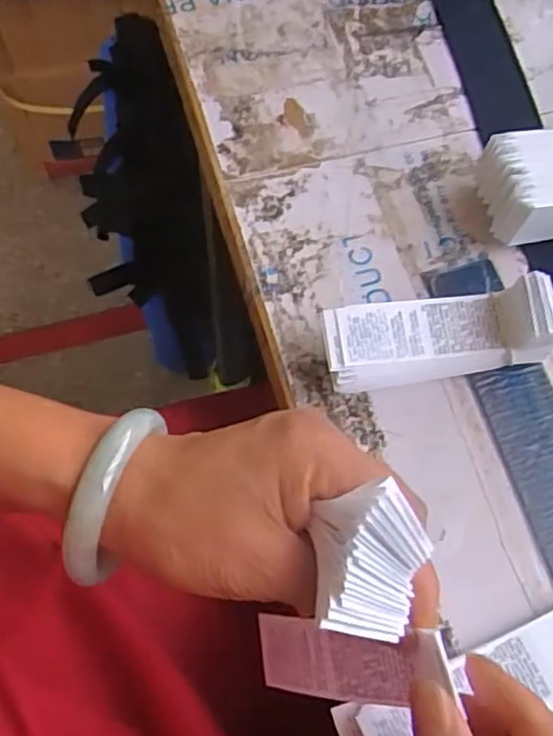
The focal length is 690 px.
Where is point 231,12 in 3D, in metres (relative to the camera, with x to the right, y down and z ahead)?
(-0.028, -0.218, 0.434)

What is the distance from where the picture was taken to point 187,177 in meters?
0.883

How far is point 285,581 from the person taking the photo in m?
0.230

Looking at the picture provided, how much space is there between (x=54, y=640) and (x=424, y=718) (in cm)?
17.1

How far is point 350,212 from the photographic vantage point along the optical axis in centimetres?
38.5

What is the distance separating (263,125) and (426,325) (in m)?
0.160

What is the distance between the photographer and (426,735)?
21.4cm

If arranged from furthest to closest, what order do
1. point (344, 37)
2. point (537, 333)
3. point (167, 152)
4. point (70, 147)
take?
point (70, 147)
point (167, 152)
point (344, 37)
point (537, 333)

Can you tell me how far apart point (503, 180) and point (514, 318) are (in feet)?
0.256

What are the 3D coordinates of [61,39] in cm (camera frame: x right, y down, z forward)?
(-30.0, -45.8, 97.8)

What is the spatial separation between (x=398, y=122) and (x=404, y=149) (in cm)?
1.9

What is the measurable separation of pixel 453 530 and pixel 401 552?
11.0cm

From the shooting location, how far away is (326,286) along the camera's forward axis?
36.6 cm

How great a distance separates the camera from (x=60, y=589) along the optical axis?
1.042ft

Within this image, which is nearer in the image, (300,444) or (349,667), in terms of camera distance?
(300,444)

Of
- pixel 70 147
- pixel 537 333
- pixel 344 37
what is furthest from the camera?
pixel 70 147

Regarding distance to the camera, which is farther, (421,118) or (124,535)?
(421,118)

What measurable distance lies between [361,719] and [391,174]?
28.2 centimetres

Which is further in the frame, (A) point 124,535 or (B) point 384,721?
(B) point 384,721

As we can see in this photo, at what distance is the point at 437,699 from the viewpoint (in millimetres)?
216

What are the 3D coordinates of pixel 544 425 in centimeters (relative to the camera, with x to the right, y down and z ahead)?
(13.2, 2.8, 33.9)

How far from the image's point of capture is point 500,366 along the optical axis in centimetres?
34.4

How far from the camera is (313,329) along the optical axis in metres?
0.357
